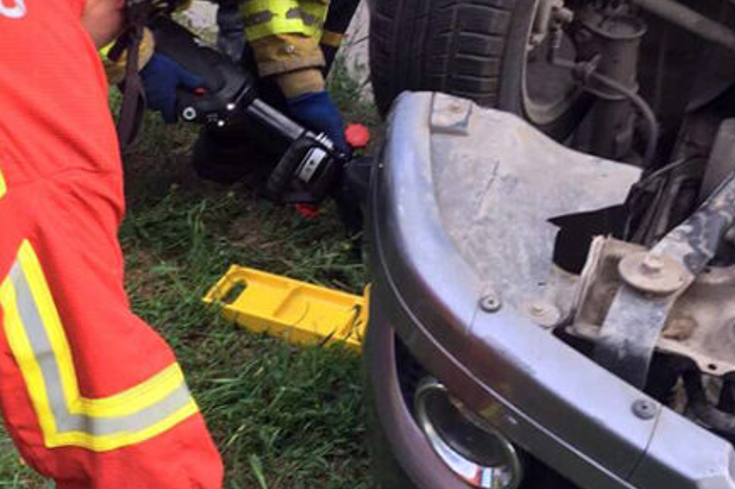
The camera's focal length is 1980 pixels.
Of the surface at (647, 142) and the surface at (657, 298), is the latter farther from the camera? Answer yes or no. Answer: No.
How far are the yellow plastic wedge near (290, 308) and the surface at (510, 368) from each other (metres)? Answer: Around 1.09 metres.
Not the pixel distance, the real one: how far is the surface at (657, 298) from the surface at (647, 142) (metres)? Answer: It's about 0.85 metres.
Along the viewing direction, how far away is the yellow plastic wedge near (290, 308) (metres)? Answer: I'd estimate 3.23 metres.
